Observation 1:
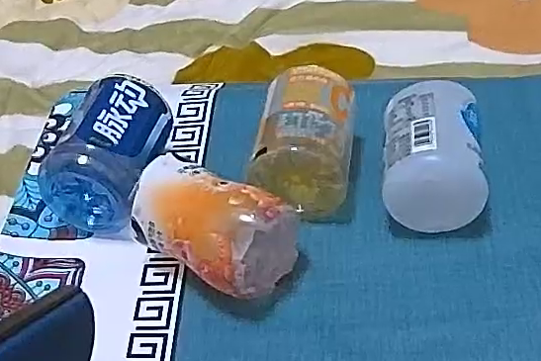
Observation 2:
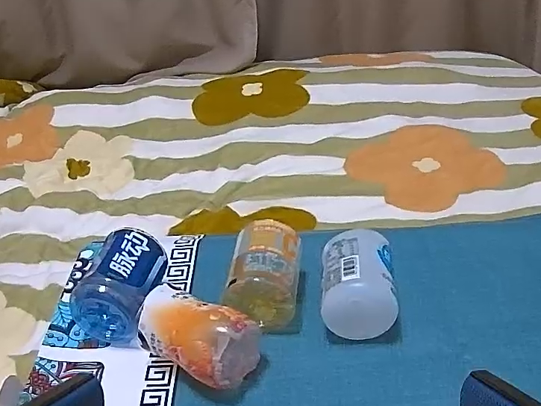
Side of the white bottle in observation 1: right.
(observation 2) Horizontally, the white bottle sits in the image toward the right.
